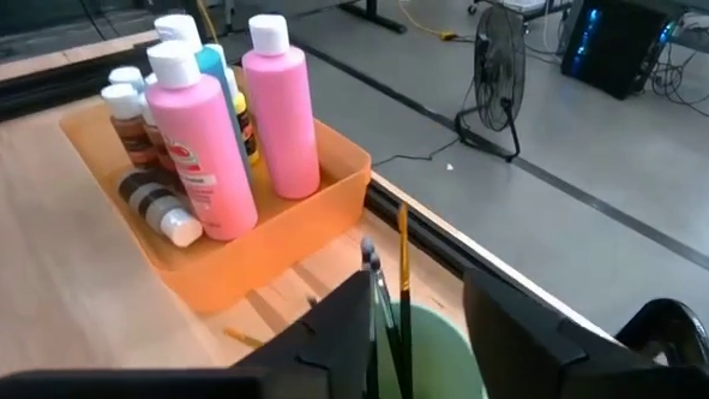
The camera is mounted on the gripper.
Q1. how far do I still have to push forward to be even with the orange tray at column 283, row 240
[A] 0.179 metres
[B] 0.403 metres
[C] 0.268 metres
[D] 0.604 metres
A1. A

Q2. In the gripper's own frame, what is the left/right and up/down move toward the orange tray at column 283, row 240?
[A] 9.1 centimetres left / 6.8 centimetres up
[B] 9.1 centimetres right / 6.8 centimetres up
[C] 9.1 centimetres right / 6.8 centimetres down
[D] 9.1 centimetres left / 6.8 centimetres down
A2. D

